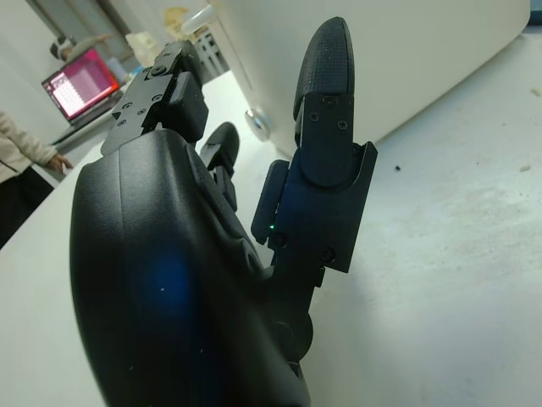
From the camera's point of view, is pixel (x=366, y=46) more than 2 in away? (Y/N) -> Y.
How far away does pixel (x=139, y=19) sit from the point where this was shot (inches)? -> Roughly 84.3 in.
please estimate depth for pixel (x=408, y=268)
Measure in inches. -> Roughly 4.3 in.
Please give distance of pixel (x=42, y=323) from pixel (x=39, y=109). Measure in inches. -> Roughly 67.8 in.
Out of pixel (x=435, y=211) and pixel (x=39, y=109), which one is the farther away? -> Pixel (x=39, y=109).
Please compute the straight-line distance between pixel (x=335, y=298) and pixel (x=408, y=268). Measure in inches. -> Roughly 1.3 in.
